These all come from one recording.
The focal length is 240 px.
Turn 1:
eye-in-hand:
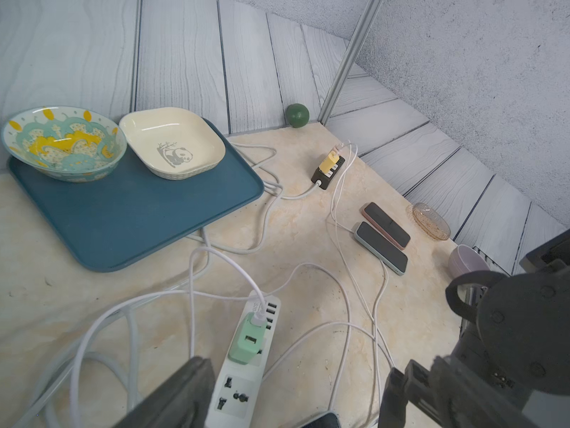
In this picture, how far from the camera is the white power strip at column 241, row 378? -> 0.274 m
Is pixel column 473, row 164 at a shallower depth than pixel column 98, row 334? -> No
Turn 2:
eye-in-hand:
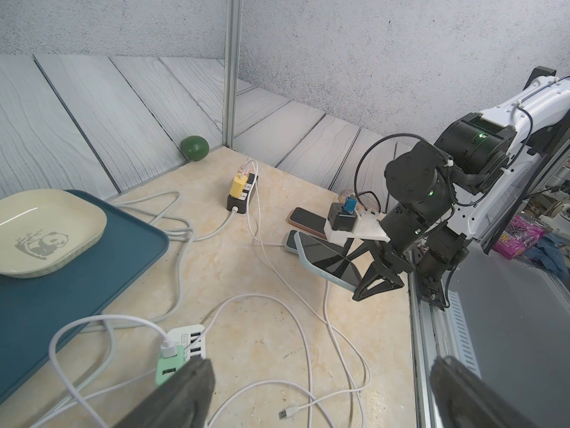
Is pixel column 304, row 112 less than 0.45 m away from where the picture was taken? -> No
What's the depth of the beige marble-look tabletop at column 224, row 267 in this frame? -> 0.468 m
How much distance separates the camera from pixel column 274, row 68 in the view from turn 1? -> 0.642 m
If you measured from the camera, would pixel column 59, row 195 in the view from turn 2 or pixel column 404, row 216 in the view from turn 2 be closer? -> Pixel column 404, row 216 in the view from turn 2
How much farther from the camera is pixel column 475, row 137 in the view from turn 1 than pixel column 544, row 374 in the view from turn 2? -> 0.341 m
